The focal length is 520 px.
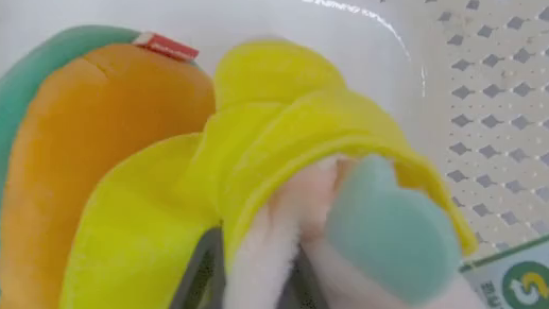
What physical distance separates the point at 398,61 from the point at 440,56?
0.72 inches

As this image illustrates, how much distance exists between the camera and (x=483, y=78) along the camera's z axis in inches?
8.89

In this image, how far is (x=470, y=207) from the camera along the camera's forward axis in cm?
23.6

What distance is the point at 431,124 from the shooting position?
0.831 ft

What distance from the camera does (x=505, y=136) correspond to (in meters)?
0.218

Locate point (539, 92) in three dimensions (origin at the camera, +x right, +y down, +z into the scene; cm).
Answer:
(9.9, -2.2, 19.9)

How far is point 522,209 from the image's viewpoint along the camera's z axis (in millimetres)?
208

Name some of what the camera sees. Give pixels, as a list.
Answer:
- plush toy [102, 196]

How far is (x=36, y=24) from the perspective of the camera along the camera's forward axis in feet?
0.754

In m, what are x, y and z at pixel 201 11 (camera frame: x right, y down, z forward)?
(-0.033, -0.062, 0.237)

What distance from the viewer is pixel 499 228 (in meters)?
0.219

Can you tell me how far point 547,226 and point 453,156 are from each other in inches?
2.40

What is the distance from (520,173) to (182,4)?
0.159 meters

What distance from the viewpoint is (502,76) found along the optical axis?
0.216 meters
